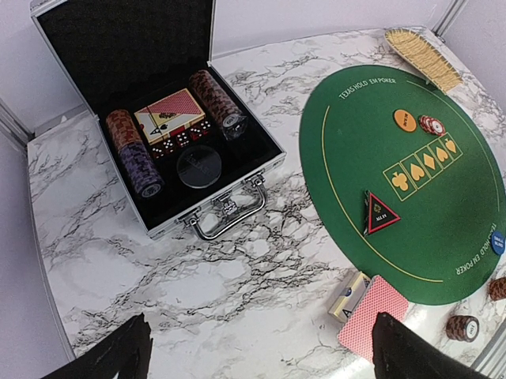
- Estimate how far the marble at x=265, y=355 sits to the left or right of the gripper tips. In millimetres, please. Reply in plain English.
- From here, 8 millimetres to the right.
- How far does the TCP still need to travel forward to reach the level of the marble at x=265, y=355 (millimetres)? Reply in plain English.
- 113 millimetres ahead.
- How far up or down in the gripper frame must the TCP shift to be aligned with the marble at x=265, y=355 (millimetres)? Reply in plain English.
- A correction of 207 millimetres down.
